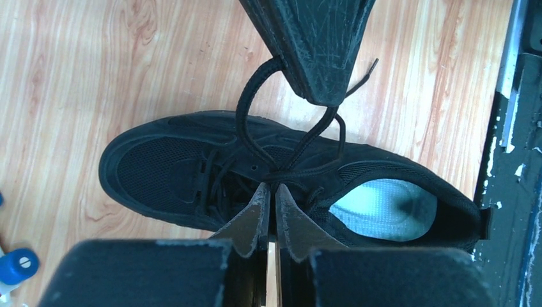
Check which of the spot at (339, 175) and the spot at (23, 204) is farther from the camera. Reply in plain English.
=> Between the spot at (339, 175) and the spot at (23, 204), the greater distance from the camera belongs to the spot at (23, 204).
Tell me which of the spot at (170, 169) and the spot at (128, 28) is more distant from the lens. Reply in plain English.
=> As for the spot at (170, 169) and the spot at (128, 28), the farther away is the spot at (128, 28).
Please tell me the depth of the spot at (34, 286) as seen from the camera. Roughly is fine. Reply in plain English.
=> By my estimate, the spot at (34, 286) is 25 centimetres from the camera.
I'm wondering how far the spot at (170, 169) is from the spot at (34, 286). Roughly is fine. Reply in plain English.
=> Straight-line distance, the spot at (34, 286) to the spot at (170, 169): 19 centimetres.
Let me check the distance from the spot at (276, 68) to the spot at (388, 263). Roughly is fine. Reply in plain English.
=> Measured in 3D, the distance from the spot at (276, 68) to the spot at (388, 263) is 7 centimetres.
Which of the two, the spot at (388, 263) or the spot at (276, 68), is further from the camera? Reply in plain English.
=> Seen from the camera, of the spot at (388, 263) and the spot at (276, 68) the further one is the spot at (276, 68).
